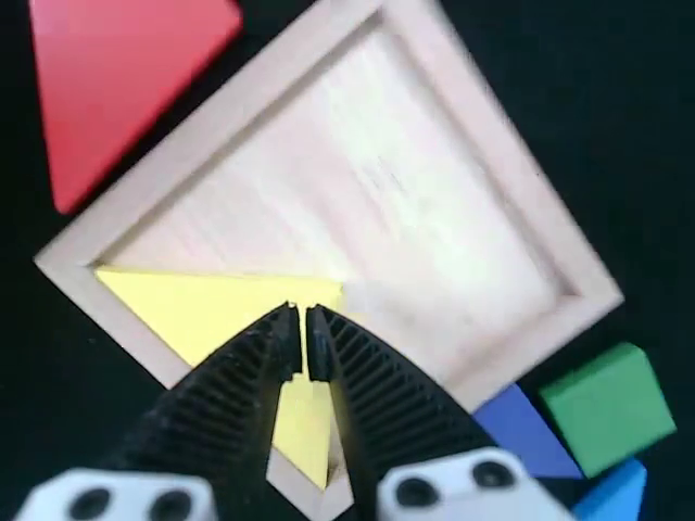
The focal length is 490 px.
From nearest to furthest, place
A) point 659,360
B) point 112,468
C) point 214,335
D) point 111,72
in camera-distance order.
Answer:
point 112,468, point 111,72, point 214,335, point 659,360

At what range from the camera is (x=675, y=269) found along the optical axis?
16.2 centimetres

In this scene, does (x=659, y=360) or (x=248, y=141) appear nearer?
(x=248, y=141)

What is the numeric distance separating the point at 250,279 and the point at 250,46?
6.3cm

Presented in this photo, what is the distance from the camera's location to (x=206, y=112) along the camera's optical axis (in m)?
0.13

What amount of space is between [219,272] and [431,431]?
8.0 cm

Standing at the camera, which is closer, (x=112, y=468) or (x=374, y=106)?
(x=112, y=468)

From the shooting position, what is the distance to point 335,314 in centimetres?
12.7

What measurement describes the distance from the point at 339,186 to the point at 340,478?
9.4 centimetres

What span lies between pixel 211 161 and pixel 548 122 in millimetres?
97

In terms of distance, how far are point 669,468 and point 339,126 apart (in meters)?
0.17

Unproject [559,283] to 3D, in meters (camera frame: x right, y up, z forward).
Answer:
(0.068, -0.010, 0.155)

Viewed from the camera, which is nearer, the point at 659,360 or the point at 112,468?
the point at 112,468

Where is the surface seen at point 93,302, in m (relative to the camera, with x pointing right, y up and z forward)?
(-0.070, -0.014, 0.140)

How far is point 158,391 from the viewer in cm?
15.1

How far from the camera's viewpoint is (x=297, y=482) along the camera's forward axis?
159 millimetres

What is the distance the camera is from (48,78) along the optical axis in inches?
4.74

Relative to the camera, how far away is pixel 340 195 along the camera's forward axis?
14.2 cm

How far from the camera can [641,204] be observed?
0.15 meters

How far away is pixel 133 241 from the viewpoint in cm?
13.8

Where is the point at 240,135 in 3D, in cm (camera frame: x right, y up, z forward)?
(-2.7, 3.2, 13.4)

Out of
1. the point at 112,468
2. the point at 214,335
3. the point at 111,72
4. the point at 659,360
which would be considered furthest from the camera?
the point at 659,360

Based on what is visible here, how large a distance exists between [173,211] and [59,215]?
0.03 metres
